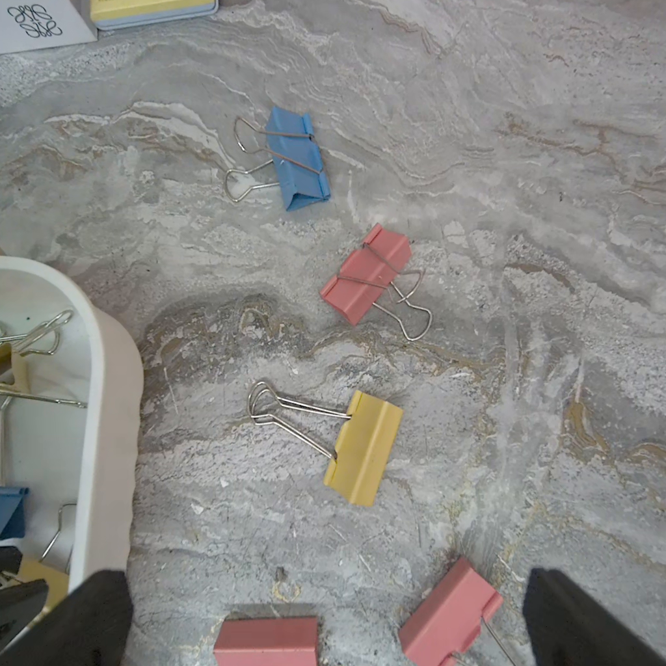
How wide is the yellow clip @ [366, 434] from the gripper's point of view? Approx. 2.9 centimeters.
